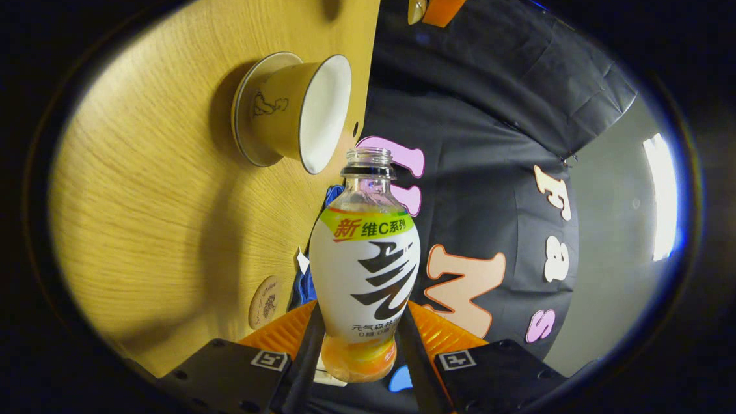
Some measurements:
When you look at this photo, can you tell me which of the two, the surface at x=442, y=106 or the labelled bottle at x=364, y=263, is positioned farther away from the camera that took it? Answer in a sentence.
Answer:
That would be the surface at x=442, y=106.
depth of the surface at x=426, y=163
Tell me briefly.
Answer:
70.4 cm from the camera.
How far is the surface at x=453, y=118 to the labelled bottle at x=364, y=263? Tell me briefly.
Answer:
87.3 cm
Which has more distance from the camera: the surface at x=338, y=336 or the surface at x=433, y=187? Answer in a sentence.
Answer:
The farther one is the surface at x=433, y=187.
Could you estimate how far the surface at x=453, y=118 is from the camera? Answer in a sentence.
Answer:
It's about 74.0 cm away.
